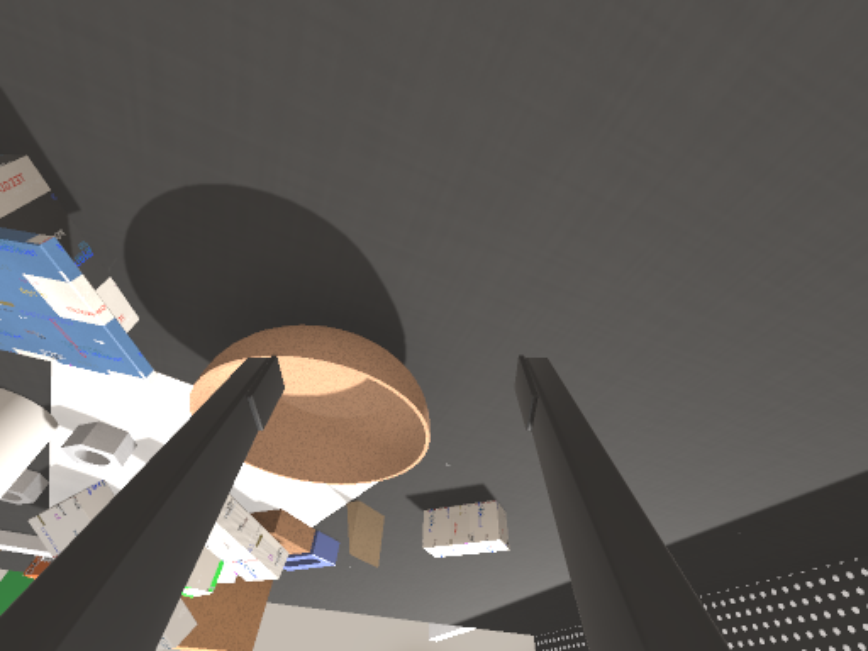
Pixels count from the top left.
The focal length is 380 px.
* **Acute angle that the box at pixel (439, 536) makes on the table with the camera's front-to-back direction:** 64°
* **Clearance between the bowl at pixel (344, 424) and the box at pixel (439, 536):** 16.4 cm
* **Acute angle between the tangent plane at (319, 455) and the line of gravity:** 20°
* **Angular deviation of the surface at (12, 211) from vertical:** 0°
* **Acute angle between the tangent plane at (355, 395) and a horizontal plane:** 0°
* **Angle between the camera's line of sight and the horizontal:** 47°
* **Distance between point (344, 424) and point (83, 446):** 20.6 cm
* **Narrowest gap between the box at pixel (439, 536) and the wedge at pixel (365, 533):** 5.0 cm
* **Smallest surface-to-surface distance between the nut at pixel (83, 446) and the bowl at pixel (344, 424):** 13.7 cm
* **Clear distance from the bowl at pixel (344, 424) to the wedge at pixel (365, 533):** 14.2 cm
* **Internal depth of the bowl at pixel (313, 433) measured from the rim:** 4.0 cm
